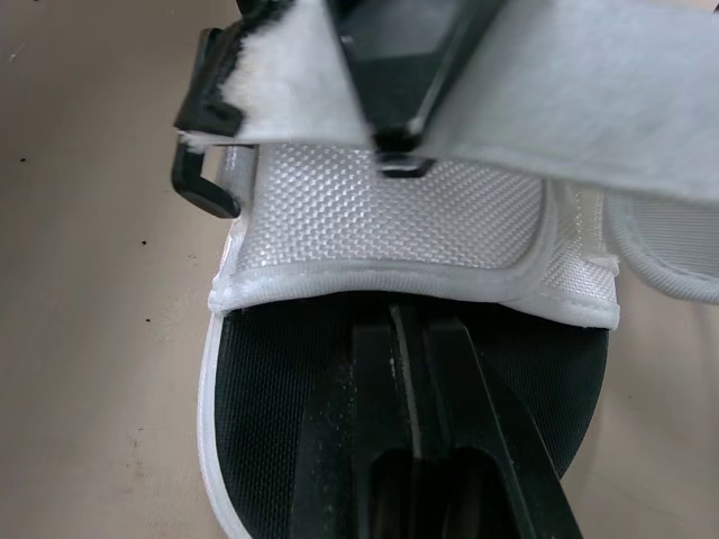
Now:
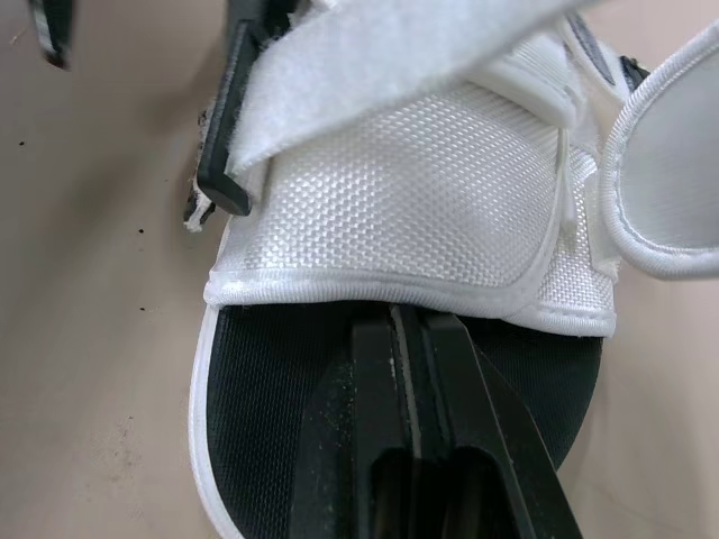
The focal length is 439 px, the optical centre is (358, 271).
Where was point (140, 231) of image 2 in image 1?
[144, 243]
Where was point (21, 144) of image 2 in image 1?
[22, 160]
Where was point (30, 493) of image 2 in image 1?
[45, 506]
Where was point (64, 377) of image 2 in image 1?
[74, 391]
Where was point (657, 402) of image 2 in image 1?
[667, 398]
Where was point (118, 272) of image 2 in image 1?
[124, 285]
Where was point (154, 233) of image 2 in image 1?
[158, 244]
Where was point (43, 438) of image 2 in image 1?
[55, 452]
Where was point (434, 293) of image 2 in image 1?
moved
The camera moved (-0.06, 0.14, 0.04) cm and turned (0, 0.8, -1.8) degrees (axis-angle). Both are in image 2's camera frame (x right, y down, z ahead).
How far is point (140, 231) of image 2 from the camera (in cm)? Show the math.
Match in image 1: (144, 243)
Lens distortion: small
Corrected for the turn = (144, 243) rotated by (0, -0.8, 1.8) degrees = (137, 236)
Disparity in y = 236 − 231 = 5 px, too small to triangulate
Depth ≈ 11.8 cm
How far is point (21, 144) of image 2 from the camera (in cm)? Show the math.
Match in image 1: (22, 160)
Lens distortion: small
Corrected for the turn = (22, 160) rotated by (0, -0.8, 1.8) degrees = (16, 148)
Disparity in x = 16 − 21 = -5 px, too small to triangulate
Depth ≈ 11.9 cm
